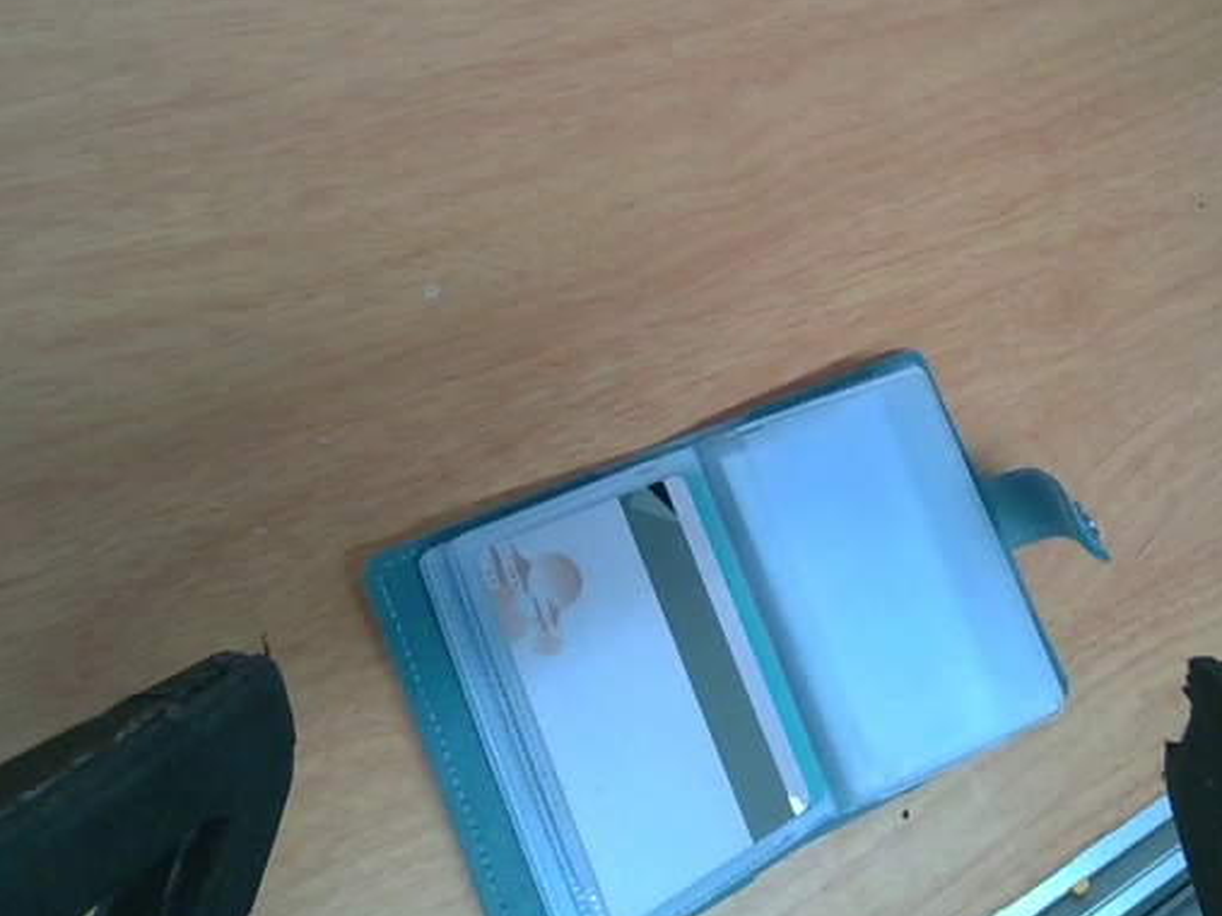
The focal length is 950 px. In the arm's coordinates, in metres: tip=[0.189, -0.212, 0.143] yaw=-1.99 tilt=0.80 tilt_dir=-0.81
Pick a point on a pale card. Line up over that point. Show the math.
Pale card: pixel (647, 700)
Going straight down, the gripper lands at: (531, 674)
Offset right in the picture ≈ 0.027 m
Offset up in the picture ≈ -0.006 m
Picture right, in the arm's axes = (cos(yaw), sin(yaw)) = (cos(-1.99), sin(-1.99)) = (-0.407, -0.913)
Picture up, in the arm's axes = (-sin(yaw), cos(yaw)) = (0.913, -0.407)
Move = offset right · picture right + offset up · picture up = 0.027 · (-0.407, -0.913) + (-0.006) · (0.913, -0.407) = (-0.016, -0.022) m
Goal = tip + move = (0.189, -0.212) + (-0.016, -0.022) = (0.173, -0.234) m
Length of the move = √((-0.016)² + (-0.022)²) = 0.027 m
Lined up before the move (within 0.02 m)? 0.027 ≥ 0.02, so no
